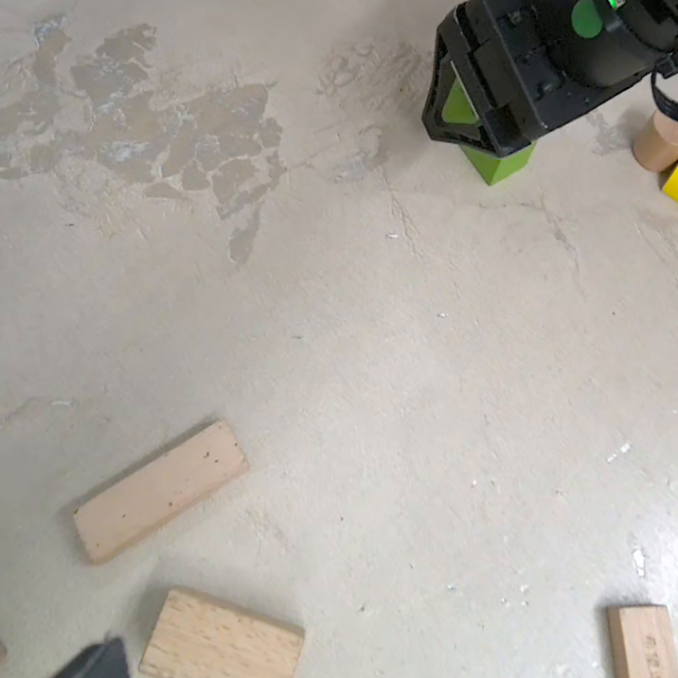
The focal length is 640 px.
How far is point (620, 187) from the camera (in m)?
0.412
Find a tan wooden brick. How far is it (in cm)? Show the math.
Pixel: (223, 654)
Opposite edges: (154, 628), (295, 677)
Size in the image = √((295 − 154)² + (677 − 628)²) = 149 px
True size ≈ 6.0 cm
Depth = focal length × true size / size in the image = 640 × 6.0 / 149 = 25.8 cm
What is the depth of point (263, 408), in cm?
32.8
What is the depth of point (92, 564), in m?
0.291
